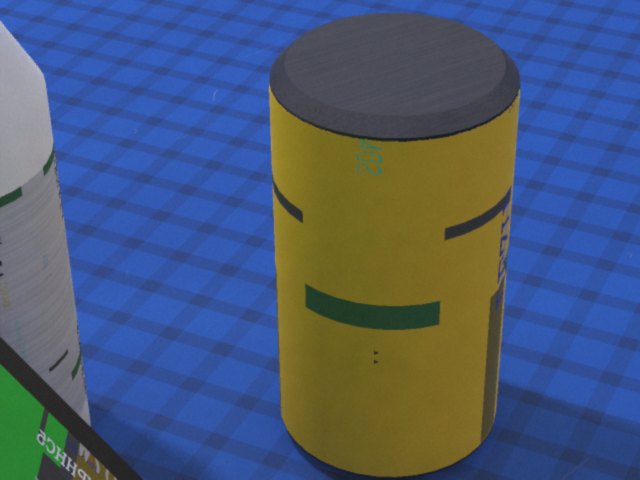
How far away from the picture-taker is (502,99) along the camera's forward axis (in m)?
0.369

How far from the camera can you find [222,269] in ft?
1.689

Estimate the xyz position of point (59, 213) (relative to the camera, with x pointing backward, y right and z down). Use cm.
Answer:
(-39.5, -7.1, -0.7)

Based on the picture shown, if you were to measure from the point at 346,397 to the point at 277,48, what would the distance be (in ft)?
0.923

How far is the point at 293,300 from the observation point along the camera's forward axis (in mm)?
403

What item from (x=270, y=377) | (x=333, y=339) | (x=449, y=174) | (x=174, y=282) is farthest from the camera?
(x=174, y=282)

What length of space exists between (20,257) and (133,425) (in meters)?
0.088

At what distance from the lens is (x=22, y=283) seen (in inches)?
15.12

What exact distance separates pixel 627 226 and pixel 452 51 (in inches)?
6.84

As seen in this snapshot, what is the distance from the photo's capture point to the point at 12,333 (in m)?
0.389

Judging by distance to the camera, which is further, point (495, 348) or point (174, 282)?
point (174, 282)

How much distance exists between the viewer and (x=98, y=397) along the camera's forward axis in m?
0.458

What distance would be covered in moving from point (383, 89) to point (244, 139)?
225 mm

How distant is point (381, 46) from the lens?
1.274 feet

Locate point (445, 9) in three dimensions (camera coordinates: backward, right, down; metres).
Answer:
(-0.686, 0.059, -0.109)

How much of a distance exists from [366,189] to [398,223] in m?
0.013

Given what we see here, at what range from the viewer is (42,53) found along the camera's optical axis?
65.4 cm

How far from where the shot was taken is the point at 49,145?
1.255 ft

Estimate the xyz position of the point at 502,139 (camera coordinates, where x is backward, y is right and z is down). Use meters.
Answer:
(-0.373, 0.047, -0.026)

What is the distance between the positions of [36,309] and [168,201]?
164 mm

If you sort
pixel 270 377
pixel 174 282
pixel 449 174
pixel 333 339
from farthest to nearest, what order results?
pixel 174 282 → pixel 270 377 → pixel 333 339 → pixel 449 174
